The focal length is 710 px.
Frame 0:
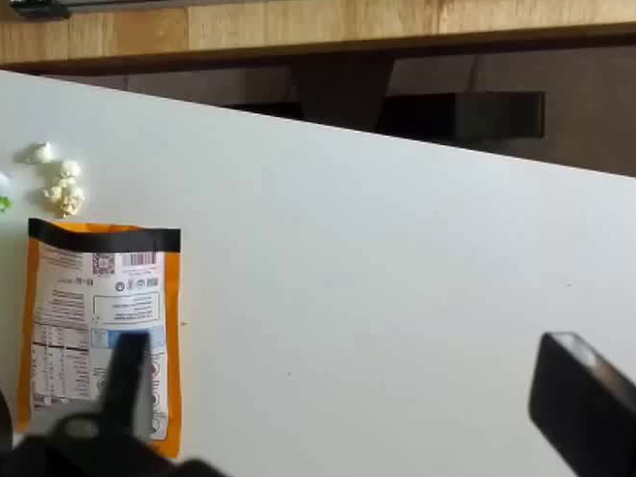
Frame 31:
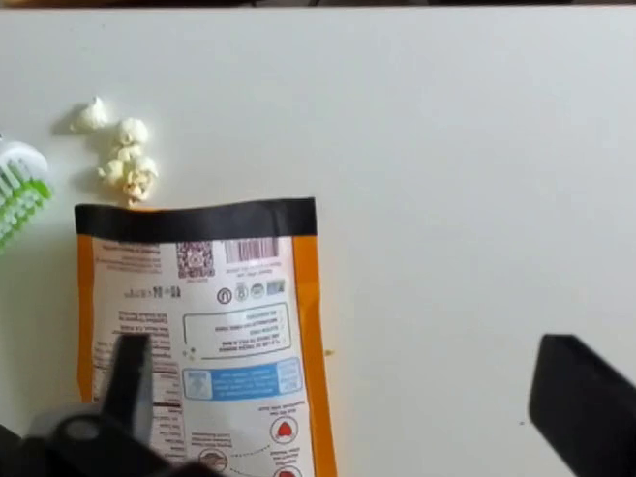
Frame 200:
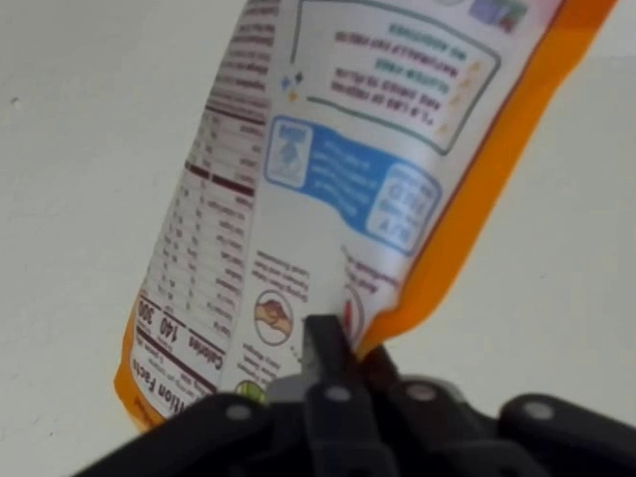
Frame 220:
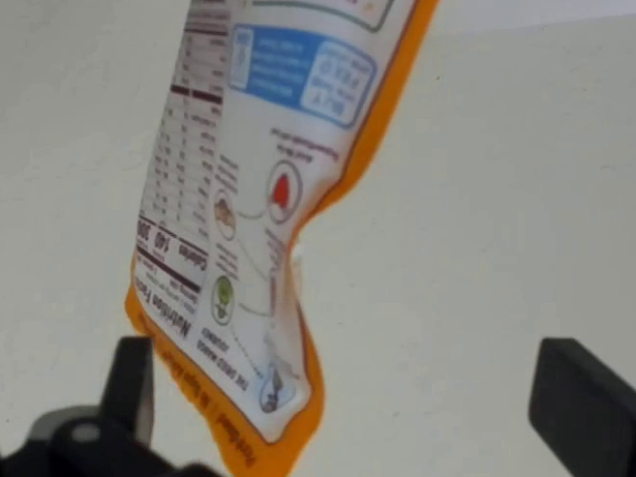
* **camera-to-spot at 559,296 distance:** 0.542 meters
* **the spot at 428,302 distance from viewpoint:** 0.515 meters
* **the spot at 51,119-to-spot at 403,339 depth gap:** 0.101 meters
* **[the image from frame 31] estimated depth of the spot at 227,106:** 0.389 meters
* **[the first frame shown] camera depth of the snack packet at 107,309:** 0.539 meters
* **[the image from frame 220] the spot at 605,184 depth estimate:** 0.528 meters
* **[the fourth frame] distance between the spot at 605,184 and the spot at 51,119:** 0.373 meters
